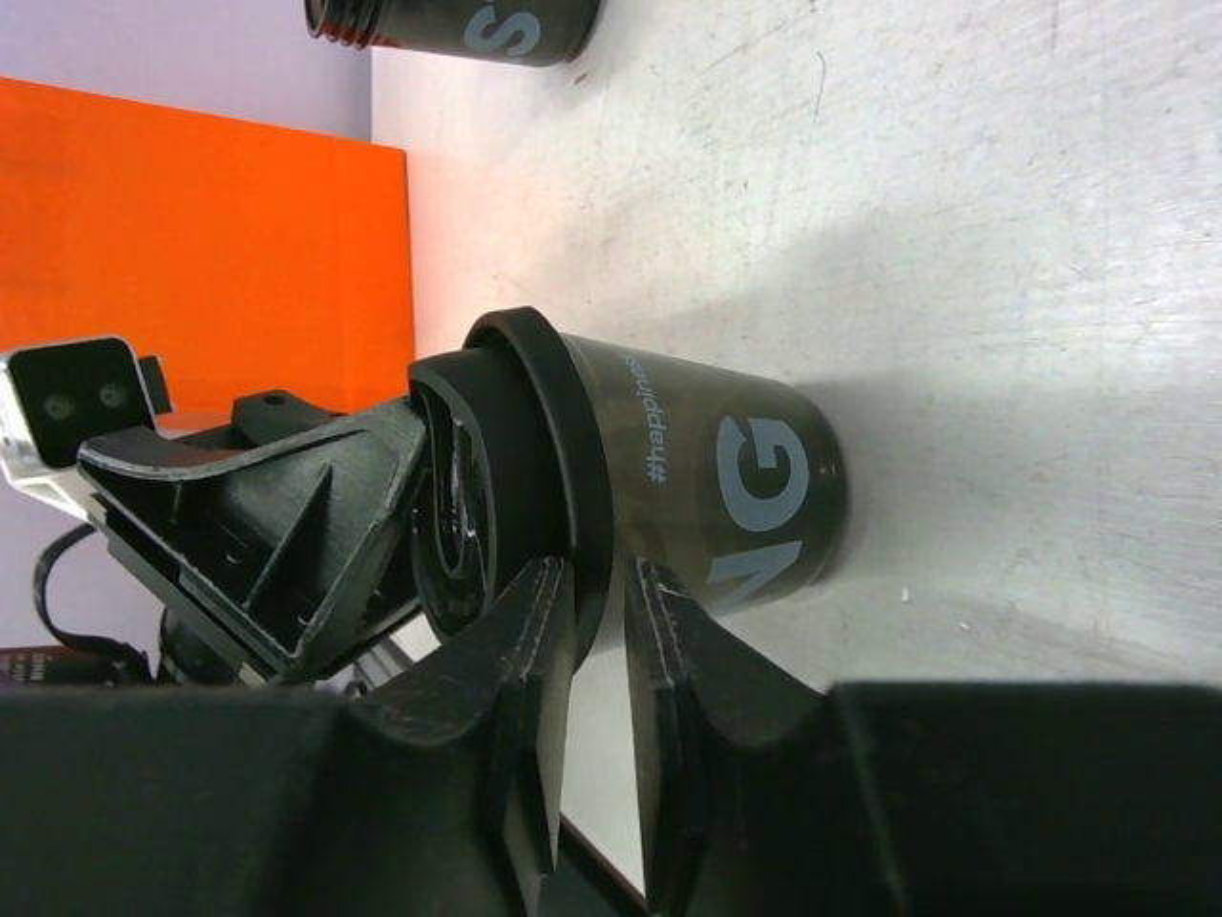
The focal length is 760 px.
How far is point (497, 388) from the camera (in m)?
0.156
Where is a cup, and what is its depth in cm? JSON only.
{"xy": [604, 453], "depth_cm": 15.0}
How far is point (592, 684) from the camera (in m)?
0.334
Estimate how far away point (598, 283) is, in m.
0.327
